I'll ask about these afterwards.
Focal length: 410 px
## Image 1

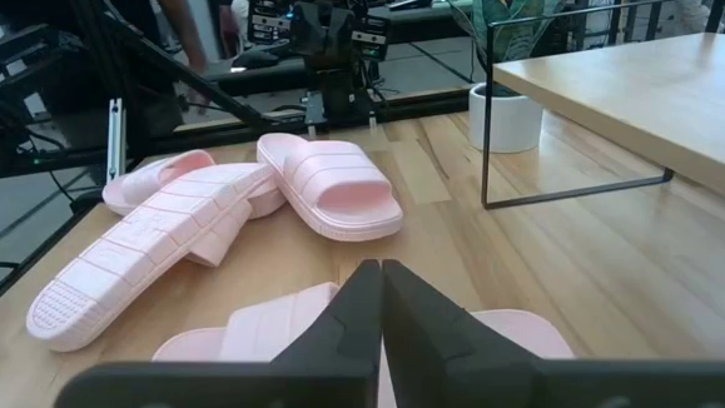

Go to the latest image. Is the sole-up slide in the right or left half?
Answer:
Left
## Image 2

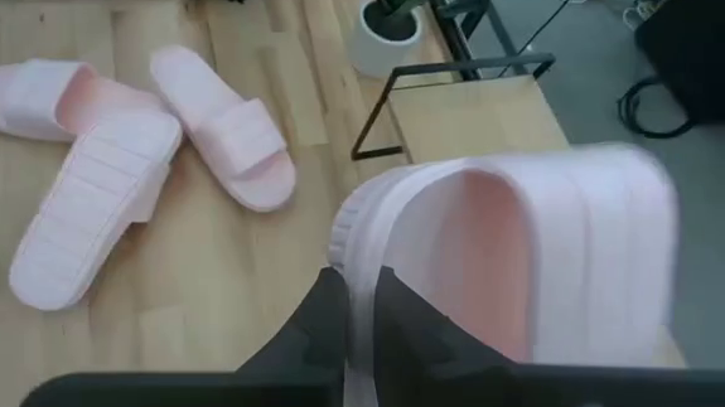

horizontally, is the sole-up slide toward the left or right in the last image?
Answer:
Left
